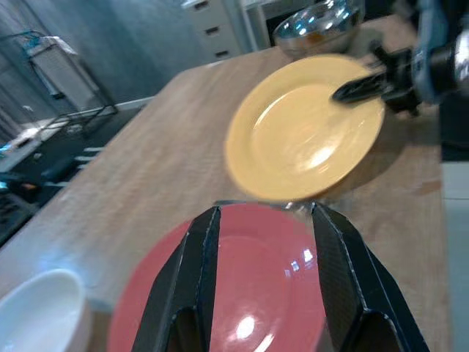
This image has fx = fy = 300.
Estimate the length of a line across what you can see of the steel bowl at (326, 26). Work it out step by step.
True size ≈ 17.7 cm
Opposite edges: (273, 35), (361, 21)
Size in the image = sqrt((361 - 273)^2 + (35 - 21)^2) = 89 px
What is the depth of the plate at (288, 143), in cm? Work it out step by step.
True size ≈ 21.9 cm
Opposite edges: (243, 189), (364, 67)
Size in the image = sqrt((364 - 243)^2 + (189 - 67)^2) = 172 px
Depth = focal length * true size / size in the image = 300 * 21.9 / 172 = 38.2 cm
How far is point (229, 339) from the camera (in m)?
0.249
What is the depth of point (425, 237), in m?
0.262
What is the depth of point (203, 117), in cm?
63.3
